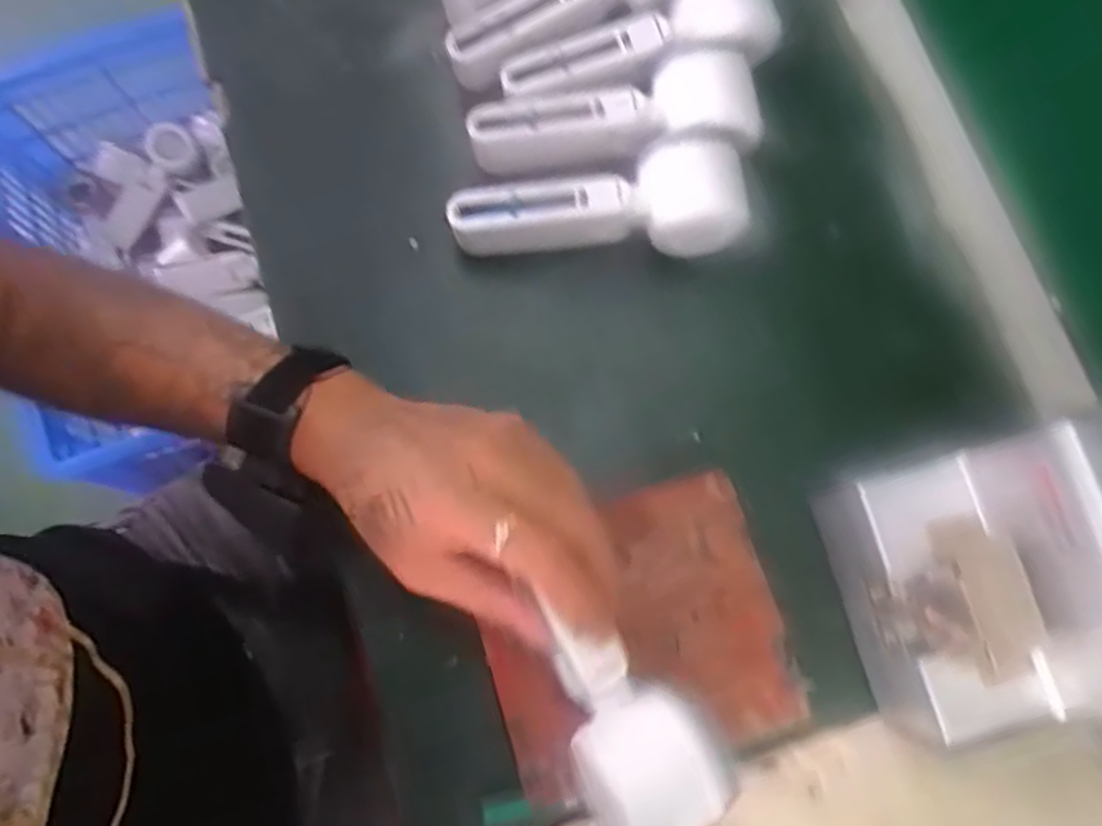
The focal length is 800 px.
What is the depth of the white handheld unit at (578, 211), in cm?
45.7
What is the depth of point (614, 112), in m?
0.447
